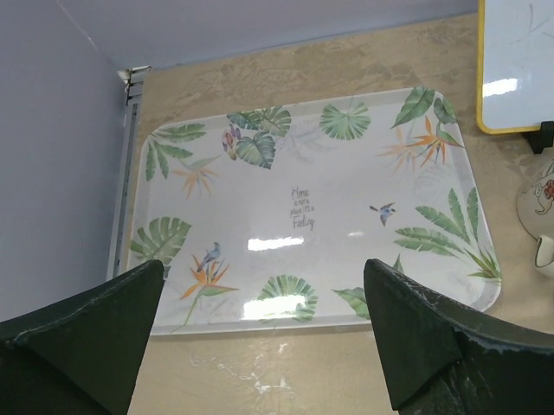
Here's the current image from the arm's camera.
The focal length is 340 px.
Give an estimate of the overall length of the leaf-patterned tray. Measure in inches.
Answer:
Looks like 17.8 in.
